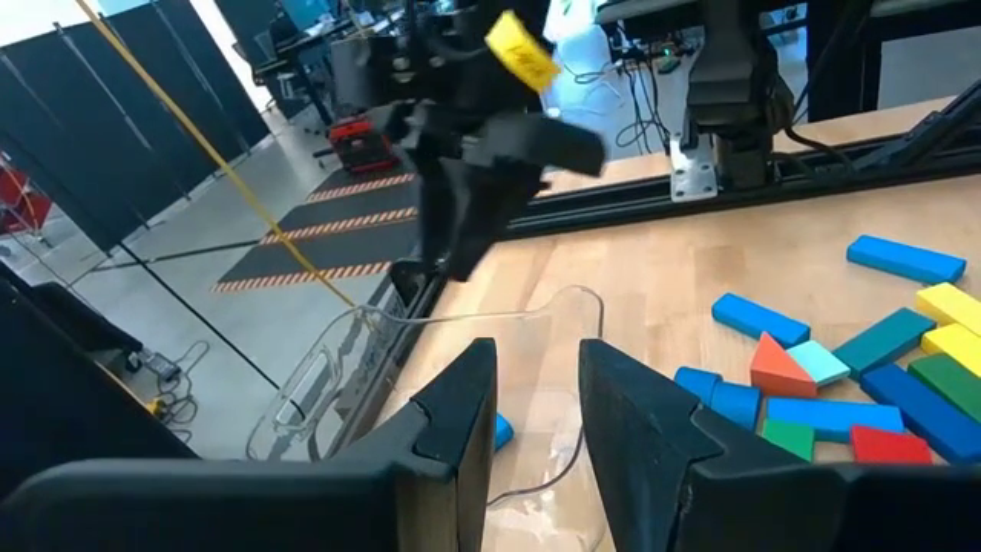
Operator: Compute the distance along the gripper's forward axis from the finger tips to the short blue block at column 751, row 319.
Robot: About 0.275 metres.
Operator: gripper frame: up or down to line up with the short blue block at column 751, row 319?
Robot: Down.
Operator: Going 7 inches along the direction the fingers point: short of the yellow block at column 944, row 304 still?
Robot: Yes.
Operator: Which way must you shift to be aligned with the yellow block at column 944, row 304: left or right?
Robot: Right.
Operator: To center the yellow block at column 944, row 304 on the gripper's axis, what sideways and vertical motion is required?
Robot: Right 0.315 metres; down 0.082 metres.
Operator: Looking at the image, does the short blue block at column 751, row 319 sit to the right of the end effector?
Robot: Yes.
